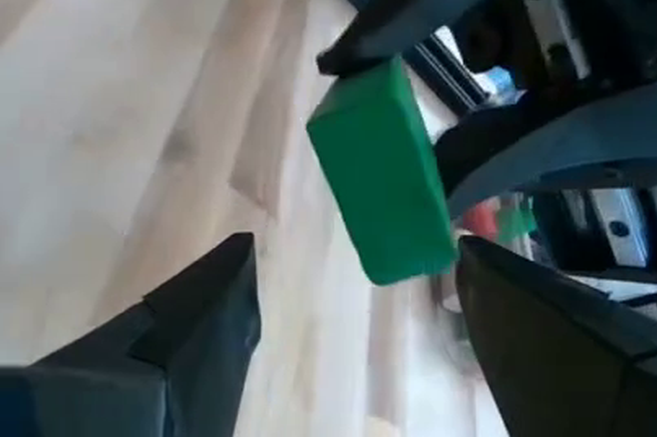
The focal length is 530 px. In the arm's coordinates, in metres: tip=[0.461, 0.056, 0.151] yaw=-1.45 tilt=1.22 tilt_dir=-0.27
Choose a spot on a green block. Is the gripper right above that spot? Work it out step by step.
Green block: at (392, 247)
Spot straight below the gripper: (43, 400)
Offset right in the picture ~ 0.013 m
Offset up in the picture ~ 0.009 m
Picture right, in the arm's axes = (cos(yaw), sin(yaw)) = (cos(-1.45), sin(-1.45)) = (0.121, -0.993)
Picture up, in the arm's axes = (-sin(yaw), cos(yaw)) = (0.993, 0.121)
Move = offset right * picture right + offset up * picture up = 0.013 * (0.121, -0.993) + 0.009 * (0.993, 0.121) = (0.011, -0.012) m
Goal = tip + move = (0.461, 0.056) + (0.011, -0.012) = (0.472, 0.044) m
Distance to move = sqrt(0.011**2 + (-0.012)**2) = 0.016 m
Lined up (within 0.02 m)? 0.016 < 0.02, so yes
